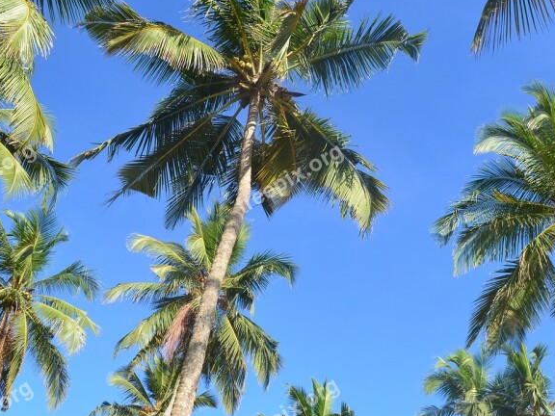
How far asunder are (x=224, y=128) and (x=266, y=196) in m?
1.76

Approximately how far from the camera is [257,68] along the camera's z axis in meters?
13.3

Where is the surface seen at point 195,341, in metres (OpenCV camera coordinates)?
(-1.24, 2.02, 10.11)

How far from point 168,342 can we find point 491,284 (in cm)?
896

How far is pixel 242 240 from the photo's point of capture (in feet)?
76.2

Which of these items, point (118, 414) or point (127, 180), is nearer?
point (127, 180)

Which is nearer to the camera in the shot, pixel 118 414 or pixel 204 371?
pixel 204 371

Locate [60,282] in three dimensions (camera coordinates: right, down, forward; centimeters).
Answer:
(-673, 232, 2099)

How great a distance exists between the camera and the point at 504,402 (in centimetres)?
2718

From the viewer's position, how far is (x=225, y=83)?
1385 centimetres

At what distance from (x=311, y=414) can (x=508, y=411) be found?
805 cm

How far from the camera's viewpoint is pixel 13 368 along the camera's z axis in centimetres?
1904

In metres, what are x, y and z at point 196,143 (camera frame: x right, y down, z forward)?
(-1.73, -1.37, 14.30)

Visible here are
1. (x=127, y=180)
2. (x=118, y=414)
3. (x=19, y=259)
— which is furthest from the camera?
(x=118, y=414)

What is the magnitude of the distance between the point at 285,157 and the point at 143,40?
3716mm

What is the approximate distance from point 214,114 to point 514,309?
7.96 meters

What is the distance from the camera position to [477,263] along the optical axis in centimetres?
1573

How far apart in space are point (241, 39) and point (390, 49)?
318 cm

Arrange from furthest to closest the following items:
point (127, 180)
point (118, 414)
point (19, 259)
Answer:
point (118, 414) → point (19, 259) → point (127, 180)

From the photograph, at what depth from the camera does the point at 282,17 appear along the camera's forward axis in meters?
13.5

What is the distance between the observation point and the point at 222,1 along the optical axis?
43.3 feet

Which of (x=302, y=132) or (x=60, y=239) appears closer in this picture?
(x=302, y=132)

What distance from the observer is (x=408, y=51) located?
14.2 metres
